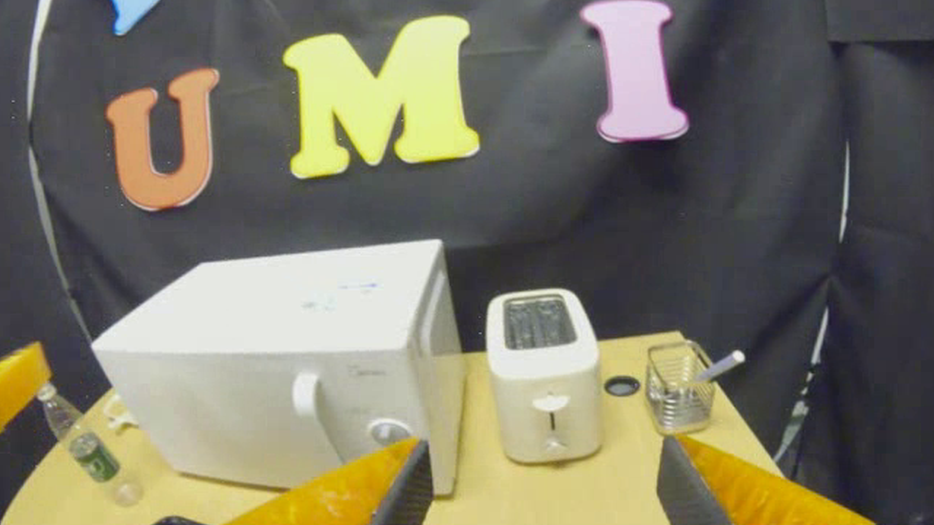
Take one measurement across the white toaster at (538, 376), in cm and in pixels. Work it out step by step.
Physical size: about 11.9 cm
Opposite edges: (491, 381), (598, 370)
Size in the image = sqrt((598 - 491)^2 + (381 - 370)^2) = 108 px
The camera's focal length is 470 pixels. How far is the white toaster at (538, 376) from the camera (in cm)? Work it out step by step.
Distance from the camera = focal length * physical size / size in the image = 470 * 11.9 / 108 = 51.8 cm
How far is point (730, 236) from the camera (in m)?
0.866
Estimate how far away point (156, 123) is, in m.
0.687
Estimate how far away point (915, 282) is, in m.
0.646
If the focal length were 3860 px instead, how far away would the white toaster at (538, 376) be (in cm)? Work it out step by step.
Distance from the camera = focal length * physical size / size in the image = 3860 * 11.9 / 108 = 425.3 cm
